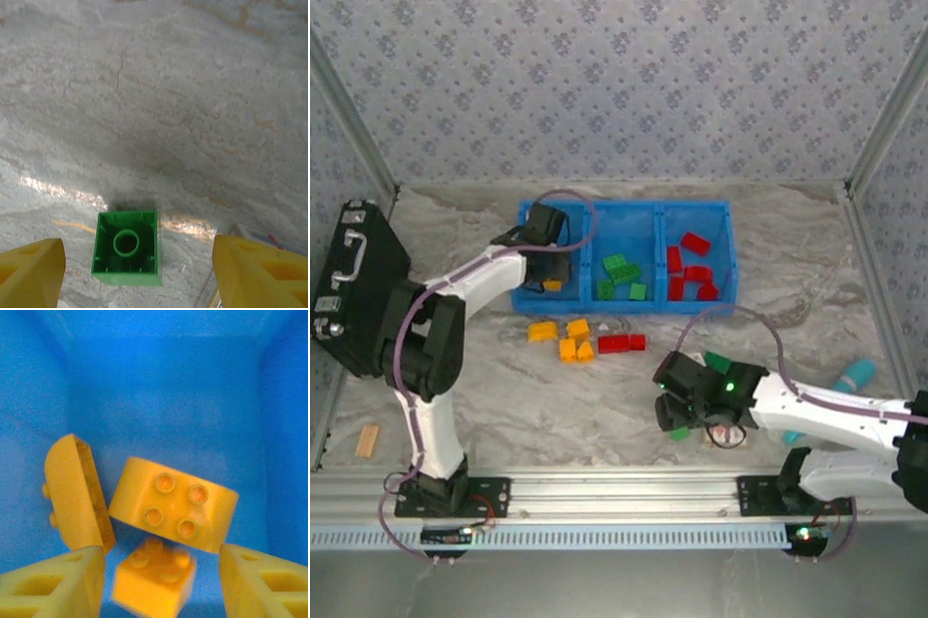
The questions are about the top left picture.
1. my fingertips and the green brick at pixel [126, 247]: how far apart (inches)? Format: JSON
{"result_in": 1.8}
